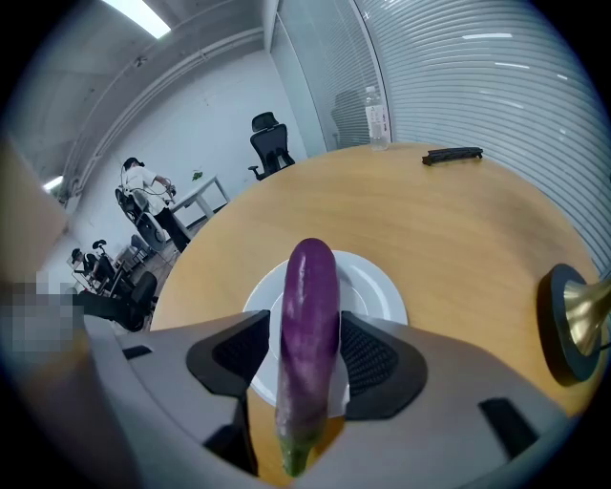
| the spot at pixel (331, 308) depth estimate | 3.7 inches |
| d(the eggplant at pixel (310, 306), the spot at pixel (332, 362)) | 1.6 inches |
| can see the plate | yes |
